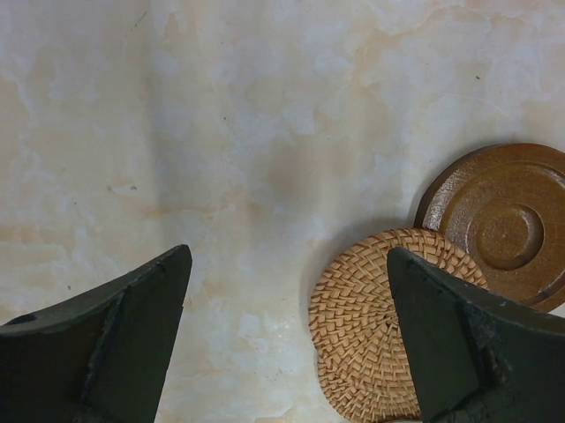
Q1. What's the distance to the spot at (423, 130) from the camera position? Reply in plain English.
A1. From the lens, the spot at (423, 130) is about 0.200 m away.

Q2. How far does the camera sit from the spot at (264, 248)? Reply in plain English.
A2. The distance from the camera to the spot at (264, 248) is 0.211 m.

Q3. Estimate the camera's range to the spot at (547, 306). Reply in plain English.
A3. The z-distance from the camera to the spot at (547, 306) is 0.209 m.

